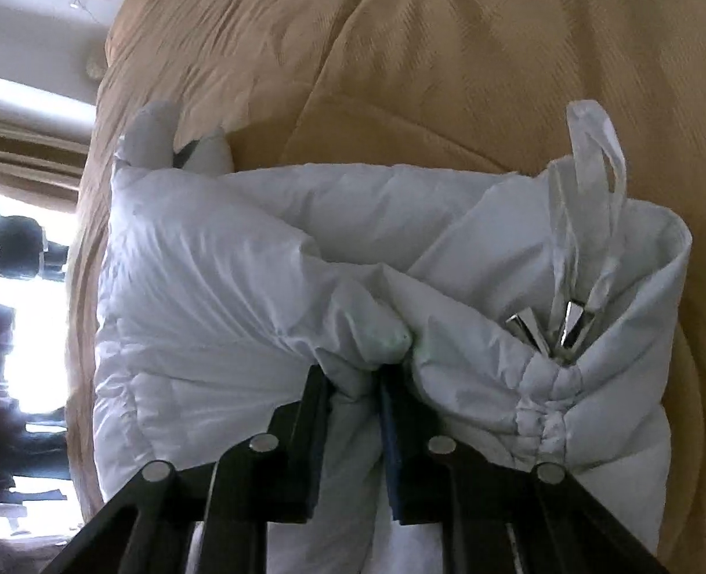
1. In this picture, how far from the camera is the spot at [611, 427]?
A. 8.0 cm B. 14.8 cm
A.
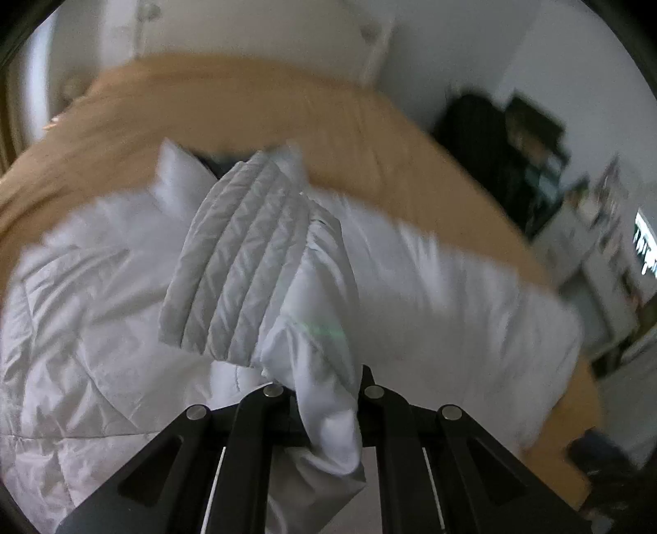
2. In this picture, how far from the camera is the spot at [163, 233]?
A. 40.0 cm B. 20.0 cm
B.
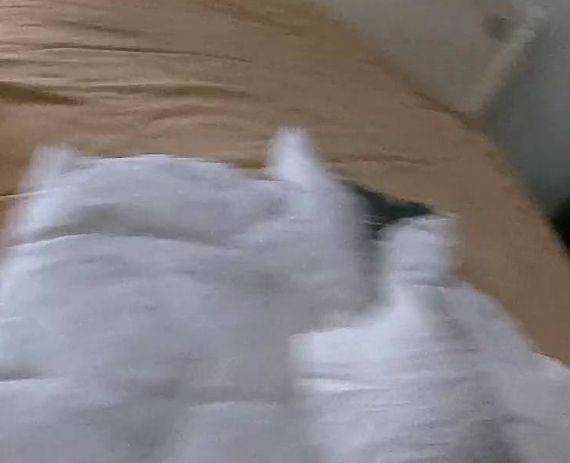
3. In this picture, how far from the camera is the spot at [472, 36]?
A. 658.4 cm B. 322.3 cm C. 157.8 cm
C.
